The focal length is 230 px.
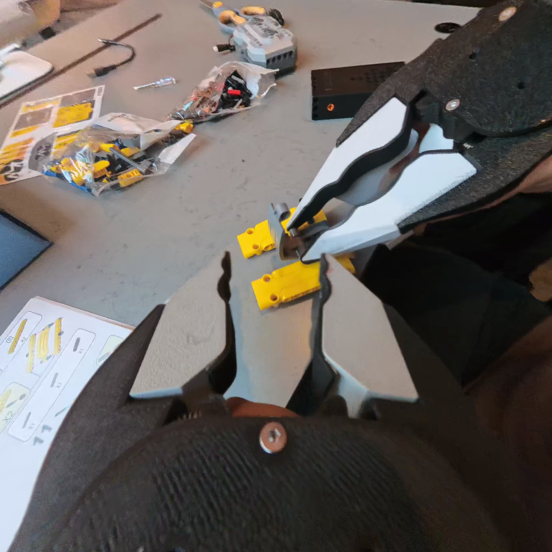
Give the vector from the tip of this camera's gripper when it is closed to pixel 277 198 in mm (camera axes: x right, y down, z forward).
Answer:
(1, -59, 68)

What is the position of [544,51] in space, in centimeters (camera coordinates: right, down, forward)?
(11.4, -9.6, 9.9)

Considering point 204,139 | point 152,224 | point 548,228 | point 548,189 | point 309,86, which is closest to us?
point 548,189

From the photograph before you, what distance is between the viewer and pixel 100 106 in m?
0.330

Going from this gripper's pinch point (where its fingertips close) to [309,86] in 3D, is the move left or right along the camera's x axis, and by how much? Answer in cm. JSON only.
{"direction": "right", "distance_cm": 4.4}

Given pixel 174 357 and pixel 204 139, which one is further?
pixel 204 139

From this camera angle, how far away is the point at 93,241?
0.717 feet

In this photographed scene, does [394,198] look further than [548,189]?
No

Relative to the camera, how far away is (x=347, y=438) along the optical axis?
0.163 ft

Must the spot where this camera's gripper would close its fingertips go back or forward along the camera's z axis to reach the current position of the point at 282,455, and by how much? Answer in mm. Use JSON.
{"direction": "back", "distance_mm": 105}

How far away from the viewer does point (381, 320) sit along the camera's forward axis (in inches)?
3.31

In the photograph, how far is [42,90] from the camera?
370mm

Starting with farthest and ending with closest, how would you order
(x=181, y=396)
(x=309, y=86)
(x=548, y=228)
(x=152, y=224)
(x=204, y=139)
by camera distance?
1. (x=548, y=228)
2. (x=309, y=86)
3. (x=204, y=139)
4. (x=152, y=224)
5. (x=181, y=396)

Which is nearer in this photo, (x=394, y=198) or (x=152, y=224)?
(x=394, y=198)

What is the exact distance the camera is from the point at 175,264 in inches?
7.81

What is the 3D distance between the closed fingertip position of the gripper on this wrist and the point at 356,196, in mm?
87

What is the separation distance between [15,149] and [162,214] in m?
0.263

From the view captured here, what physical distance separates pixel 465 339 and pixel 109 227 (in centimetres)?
36.9

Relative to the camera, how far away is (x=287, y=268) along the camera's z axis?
0.172m

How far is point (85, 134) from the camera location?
0.818 ft

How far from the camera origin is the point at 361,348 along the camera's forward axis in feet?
0.243

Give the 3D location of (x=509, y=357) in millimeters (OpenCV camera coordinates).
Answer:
(220, 77, 218)

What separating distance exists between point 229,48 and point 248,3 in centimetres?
19.9

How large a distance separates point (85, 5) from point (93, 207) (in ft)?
14.363

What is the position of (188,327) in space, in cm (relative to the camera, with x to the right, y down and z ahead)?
(-3.1, 1.8, 8.2)

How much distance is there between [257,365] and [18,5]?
577 millimetres

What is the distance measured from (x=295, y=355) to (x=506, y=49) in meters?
0.190
